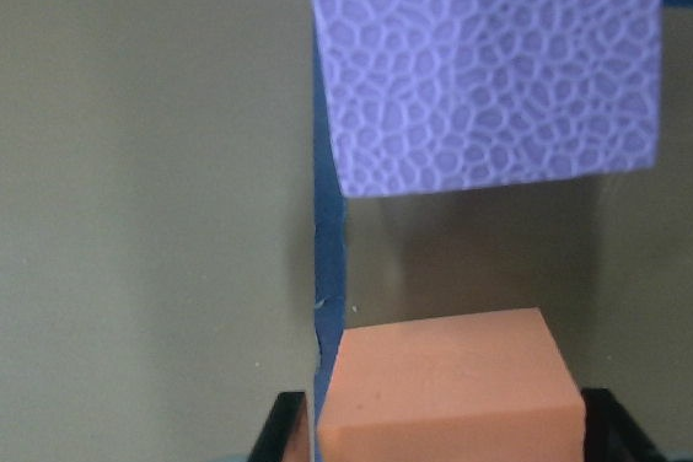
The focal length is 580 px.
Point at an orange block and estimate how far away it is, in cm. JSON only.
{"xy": [451, 430], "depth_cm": 12.5}
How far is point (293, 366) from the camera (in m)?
0.190
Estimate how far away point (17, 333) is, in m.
0.192
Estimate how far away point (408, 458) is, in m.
0.127
